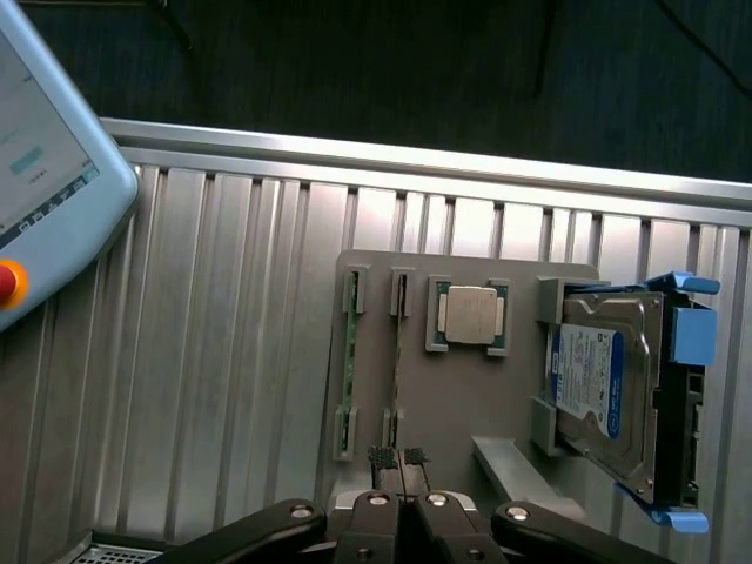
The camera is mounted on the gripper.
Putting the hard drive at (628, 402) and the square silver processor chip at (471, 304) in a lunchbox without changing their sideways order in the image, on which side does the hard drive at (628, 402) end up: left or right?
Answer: right
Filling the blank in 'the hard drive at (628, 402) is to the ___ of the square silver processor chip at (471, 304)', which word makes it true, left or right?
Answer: right
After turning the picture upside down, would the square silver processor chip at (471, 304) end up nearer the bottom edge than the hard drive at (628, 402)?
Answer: yes
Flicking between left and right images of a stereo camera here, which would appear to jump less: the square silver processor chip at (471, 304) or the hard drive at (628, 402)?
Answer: the square silver processor chip
